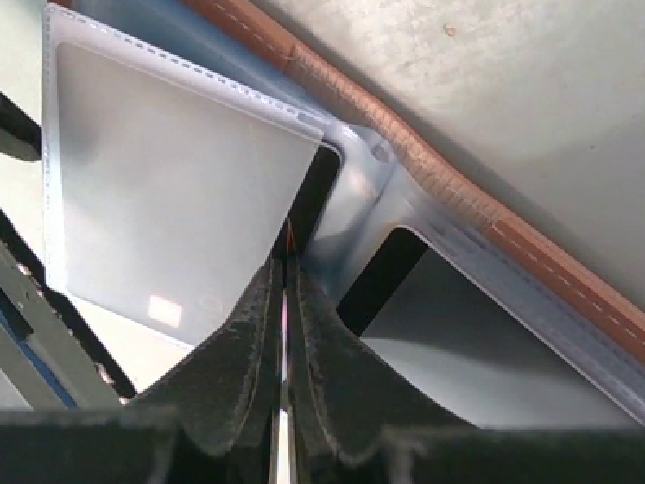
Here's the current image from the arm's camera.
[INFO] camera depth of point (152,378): 25.6cm
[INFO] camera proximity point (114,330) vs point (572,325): Point (572,325)
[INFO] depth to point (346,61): 11.5cm
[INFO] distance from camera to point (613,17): 8.6cm
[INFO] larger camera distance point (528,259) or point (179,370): Point (528,259)
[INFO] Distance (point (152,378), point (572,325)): 18.0cm
